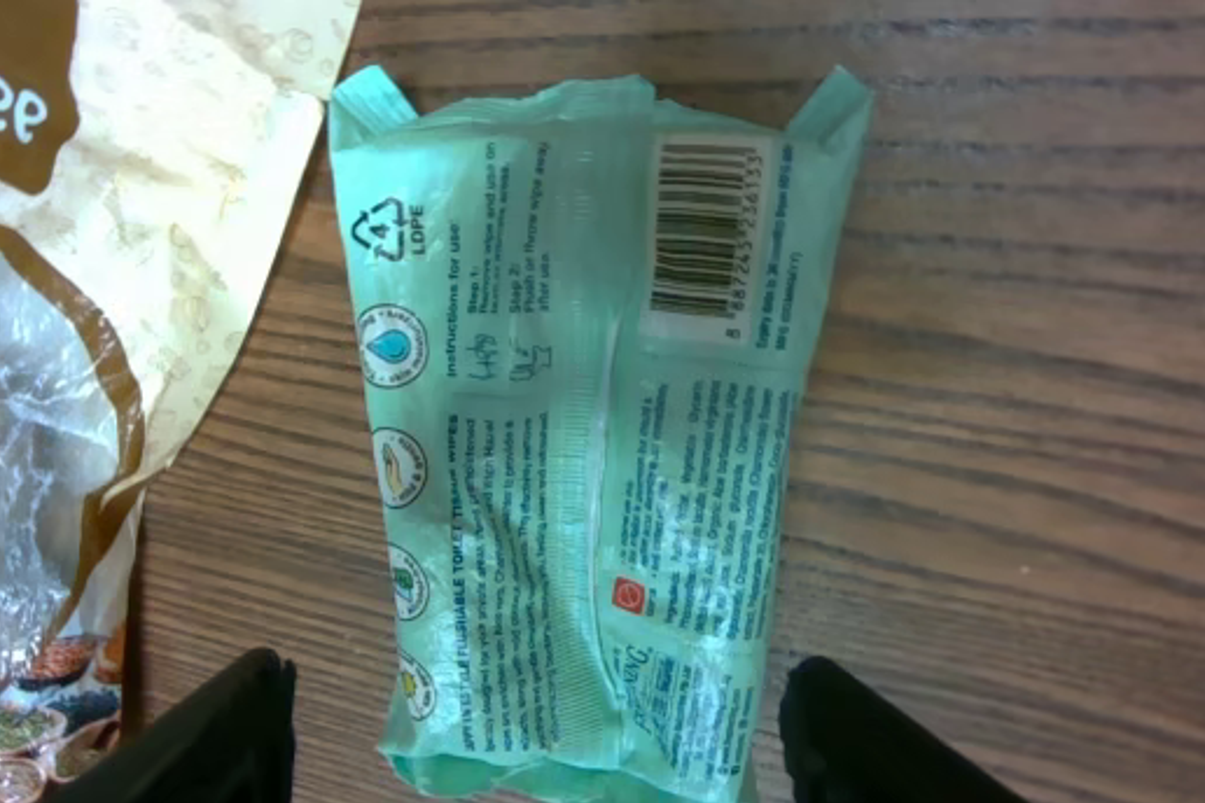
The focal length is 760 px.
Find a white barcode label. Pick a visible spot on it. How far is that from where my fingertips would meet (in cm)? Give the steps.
Where the fingertips would meet: pixel (556, 695), depth ≈ 9.5 cm
White barcode label: pixel (708, 206), depth ≈ 10.6 cm
Ahead = object depth − fingertip depth = 10.6 − 9.5 = 1.1 cm
Right of the fingertips ≈ 2.1 cm
Down from the fingertips ≈ -6.4 cm
Total distance = √(ahead² + right² + down²) = √(1.1² + 2.1² + (-6.4)²) = 6.8 cm
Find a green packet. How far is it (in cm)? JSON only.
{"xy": [594, 229], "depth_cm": 10.8}
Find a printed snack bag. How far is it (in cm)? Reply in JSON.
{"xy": [64, 138], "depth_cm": 14.0}
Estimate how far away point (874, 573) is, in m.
0.137
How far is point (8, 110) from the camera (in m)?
0.140
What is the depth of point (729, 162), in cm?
10.4
